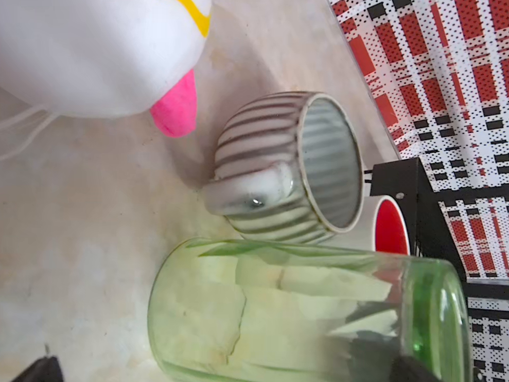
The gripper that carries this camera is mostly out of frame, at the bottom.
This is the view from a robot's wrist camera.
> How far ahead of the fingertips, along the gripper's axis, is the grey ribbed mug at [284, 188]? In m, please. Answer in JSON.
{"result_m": 0.100}
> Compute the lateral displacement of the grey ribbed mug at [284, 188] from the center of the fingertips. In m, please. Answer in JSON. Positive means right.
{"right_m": 0.033}
